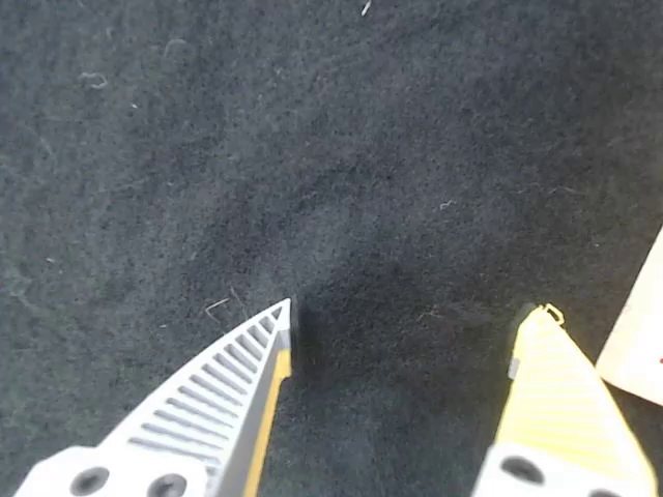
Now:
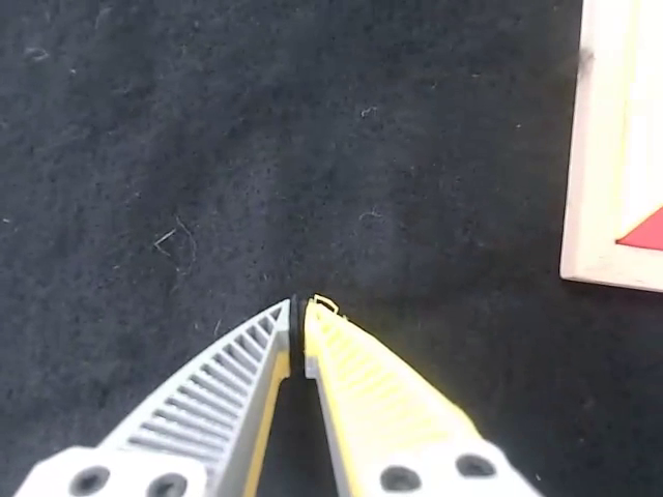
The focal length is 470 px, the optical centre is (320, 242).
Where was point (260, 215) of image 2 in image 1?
[318, 292]
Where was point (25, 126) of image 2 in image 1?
[77, 160]
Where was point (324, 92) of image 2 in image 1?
[406, 173]
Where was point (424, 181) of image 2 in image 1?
[491, 283]
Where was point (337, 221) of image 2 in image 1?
[395, 309]
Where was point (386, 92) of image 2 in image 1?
[472, 184]
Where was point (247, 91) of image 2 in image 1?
[323, 159]
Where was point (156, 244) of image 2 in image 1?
[209, 306]
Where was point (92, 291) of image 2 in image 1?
[139, 343]
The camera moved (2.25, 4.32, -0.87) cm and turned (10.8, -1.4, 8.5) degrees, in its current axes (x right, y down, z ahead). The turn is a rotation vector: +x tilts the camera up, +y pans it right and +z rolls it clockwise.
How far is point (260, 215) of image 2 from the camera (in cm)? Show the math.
Match in image 1: (318, 292)
Lens distortion: small
With the camera's turn undone = (318, 292) rotated by (-10.8, 1.4, -8.5) degrees = (344, 383)
Parallax in y = 383 - 215 = 168 px
Pixels from centre = 383 - 242 = 141 px
Depth = (focal length * move down - pixels from centre * move ahead) / parallax = (470 * 4.32 - 141 * (-0.87)) / 168 = (2030.4 - (-122.67)) / 168 = 2153.07 / 168 = 12.8 cm
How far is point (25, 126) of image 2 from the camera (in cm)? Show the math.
Match in image 1: (77, 160)
Lens distortion: small
With the camera's turn undone = (77, 160) rotated by (-10.8, 1.4, -8.5) degrees = (90, 285)
Parallax in y = 285 - 126 = 159 px
Pixels from centre = 285 - 242 = 43 px
Depth = (focal length * move down - pixels from centre * move ahead) / parallax = (470 * 4.32 - 43 * (-0.87)) / 159 = (2030.4 - (-37.41)) / 159 = 2067.81 / 159 = 13.0 cm
